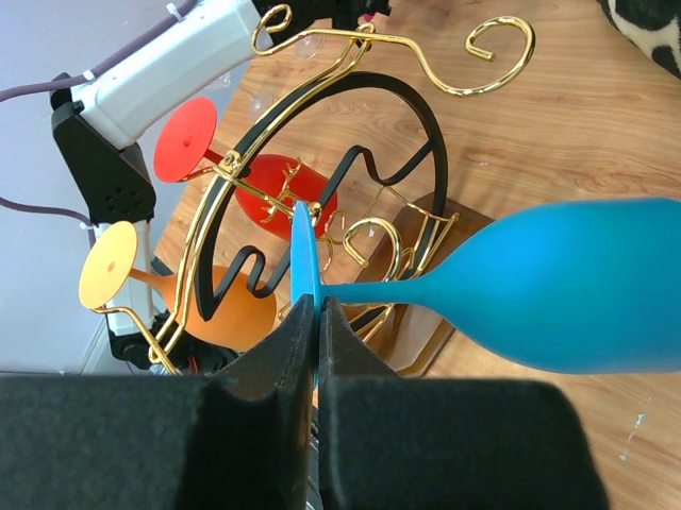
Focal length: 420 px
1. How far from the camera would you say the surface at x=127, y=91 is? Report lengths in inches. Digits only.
14.3
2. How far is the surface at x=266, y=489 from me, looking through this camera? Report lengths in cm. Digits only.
6.0
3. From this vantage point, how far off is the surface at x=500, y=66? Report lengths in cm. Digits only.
49.9
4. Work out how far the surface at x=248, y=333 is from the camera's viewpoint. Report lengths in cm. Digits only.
42.1
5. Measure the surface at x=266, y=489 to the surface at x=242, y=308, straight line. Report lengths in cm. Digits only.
35.6
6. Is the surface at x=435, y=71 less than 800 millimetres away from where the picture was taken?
yes
